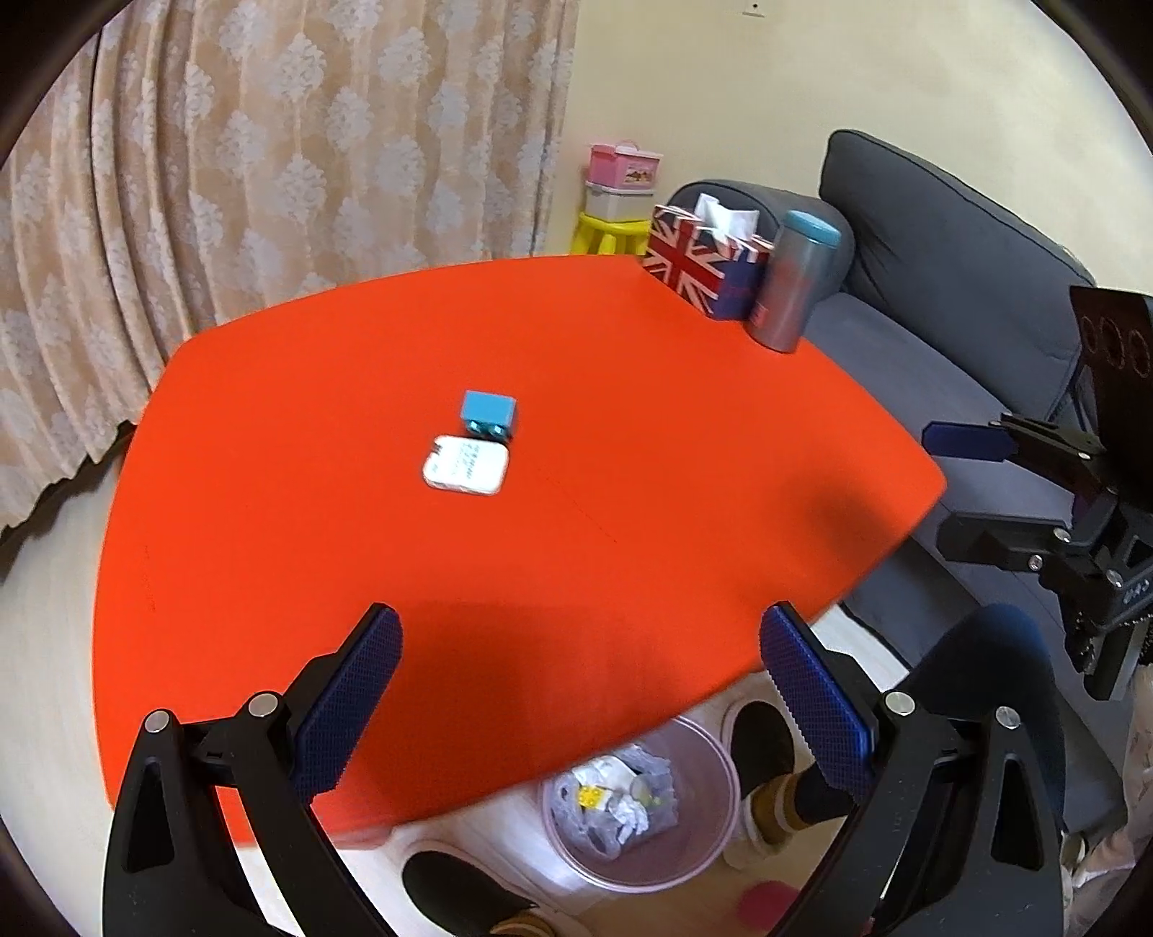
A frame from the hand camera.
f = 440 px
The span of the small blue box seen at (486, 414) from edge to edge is 3 centimeters.
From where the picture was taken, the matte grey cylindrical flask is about 36 centimeters away.
